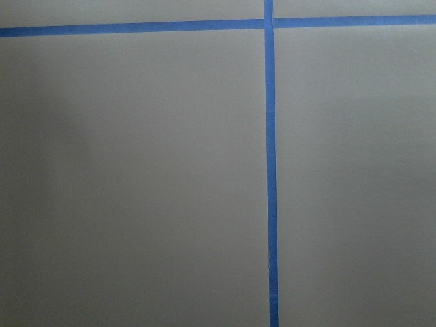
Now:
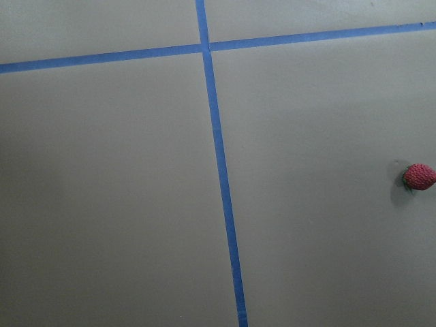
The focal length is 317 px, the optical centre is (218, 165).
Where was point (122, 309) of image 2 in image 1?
[159, 277]
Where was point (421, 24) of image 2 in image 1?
out of view
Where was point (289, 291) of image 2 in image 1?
[323, 282]
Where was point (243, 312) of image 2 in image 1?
[275, 295]
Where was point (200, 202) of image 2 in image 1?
[245, 184]
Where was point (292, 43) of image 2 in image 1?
[363, 26]
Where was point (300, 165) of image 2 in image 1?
[353, 158]
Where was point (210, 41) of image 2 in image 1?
[275, 16]
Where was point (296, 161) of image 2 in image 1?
[348, 154]
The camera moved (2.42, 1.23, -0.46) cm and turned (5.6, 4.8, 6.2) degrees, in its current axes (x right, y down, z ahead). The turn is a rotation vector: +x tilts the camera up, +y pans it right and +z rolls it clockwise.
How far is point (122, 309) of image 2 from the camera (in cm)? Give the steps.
Match in image 1: (159, 277)
Lens distortion: small
Corrected for the turn = (159, 277) rotated by (-5.6, -4.8, -6.2) degrees = (143, 323)
Disparity in x = 143 - 122 = 21 px
Pixels from centre = 143 - 218 = -75 px
Depth = (focal length * move right - pixels from centre * move ahead) / disparity = (317 * 2.42 - (-75) * (-0.46)) / 21 = (767.14 - 34.5) / 21 = 732.64 / 21 = 34.9 cm
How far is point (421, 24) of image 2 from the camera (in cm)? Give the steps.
Match in image 1: out of view, so can't triangulate
Depth: about 38.0 cm
